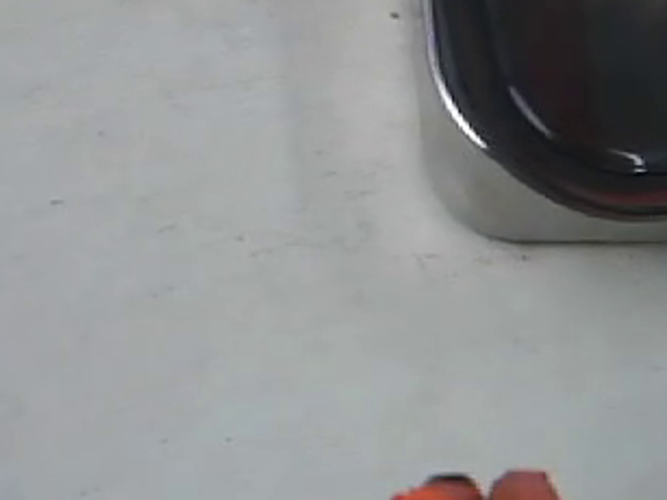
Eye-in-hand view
Estimate how far from the lens point column 53, row 16 is. Report lengths in centimeters.
~32.3 cm
Find the distance between point column 429, row 401 and the camera. Report lengths in centimeters.
~29.4 cm
Find the distance between point column 53, row 16 and point column 429, row 401. Report lengths in centimeters.
~15.4 cm
Q: distance between point column 183, row 157 and point column 498, row 83? Report lengths in centimeters.
~10.5 cm
Any idea how far point column 216, row 305 is from point column 57, row 329? Report lengths in centimeters.
~4.0 cm
